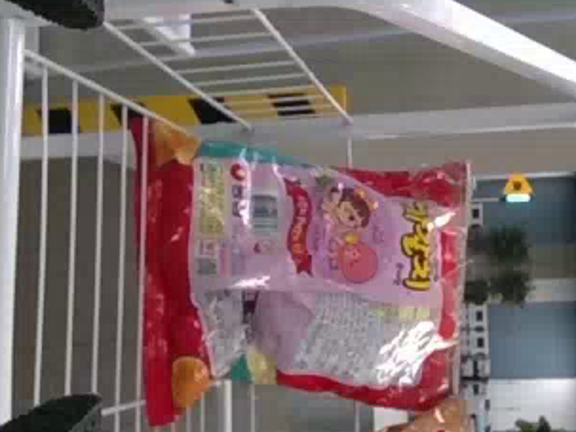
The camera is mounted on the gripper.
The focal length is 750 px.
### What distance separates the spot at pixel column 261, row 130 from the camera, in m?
about 0.574 metres

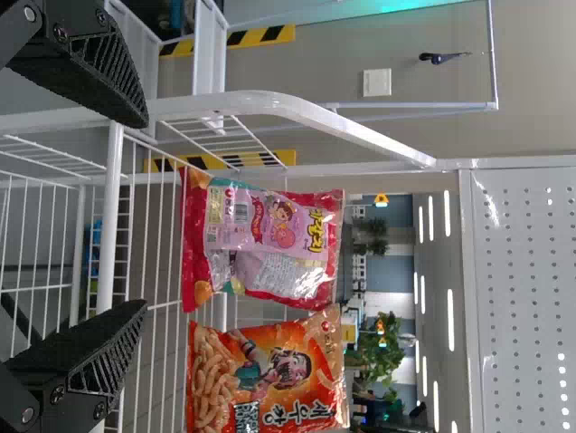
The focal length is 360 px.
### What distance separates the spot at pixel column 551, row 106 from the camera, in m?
about 1.353 metres

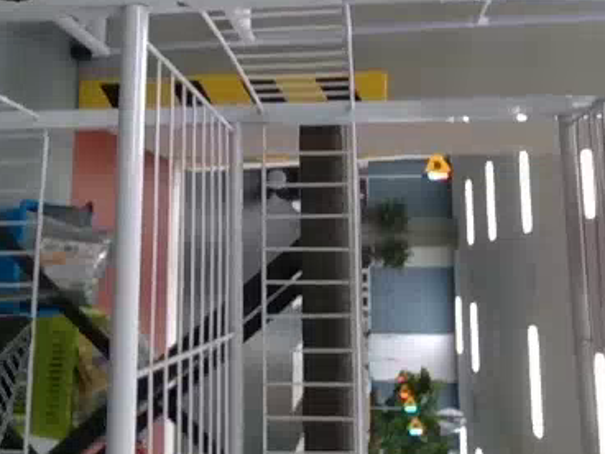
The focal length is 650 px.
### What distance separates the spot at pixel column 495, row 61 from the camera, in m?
about 1.514 metres

